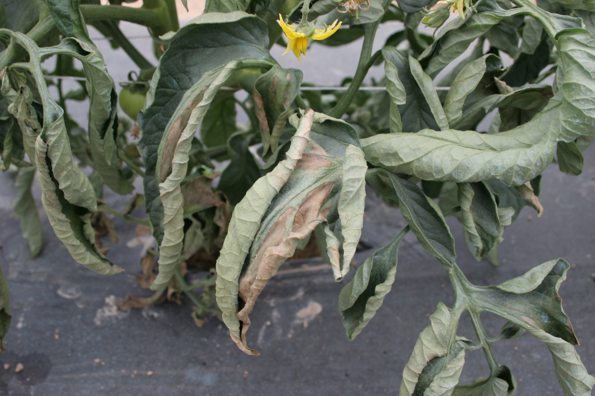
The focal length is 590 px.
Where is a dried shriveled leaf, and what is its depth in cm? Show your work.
Location: (250, 230)
Endpoints: (223, 320), (309, 110)
Span in pixels = √((309 − 223)² + (320 − 110)²) = 227 px
Real span ≈ 18.4 cm
Distance = focal length × real span / span in pixels = 590 × 18.4 / 227 = 47.8 cm
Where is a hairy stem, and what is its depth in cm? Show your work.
Location: (359, 70)
Endpoints: (339, 117), (378, 21)
Span in pixels = √((378 − 339)² + (117 − 21)²) = 104 px
Real span ≈ 10.5 cm
Distance = focal length × real span / span in pixels = 590 × 10.5 / 104 = 59.6 cm
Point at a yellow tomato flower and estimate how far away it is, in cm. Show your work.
Location: (302, 38)
Endpoints: (287, 39), (340, 26)
Span in pixels = √((340 − 287)² + (39 − 26)²) = 55 px
Real span ≈ 4.7 cm
Distance = focal length × real span / span in pixels = 590 × 4.7 / 55 = 50.4 cm
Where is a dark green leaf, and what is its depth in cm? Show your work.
Location: (182, 75)
Endpoints: (145, 208), (232, 12)
Span in pixels = √((232 − 145)² + (208 − 12)²) = 214 px
Real span ≈ 19.8 cm
Distance = focal length × real span / span in pixels = 590 × 19.8 / 214 = 54.6 cm
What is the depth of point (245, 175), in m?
0.77
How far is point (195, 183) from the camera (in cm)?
72.1
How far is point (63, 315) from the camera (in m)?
0.86
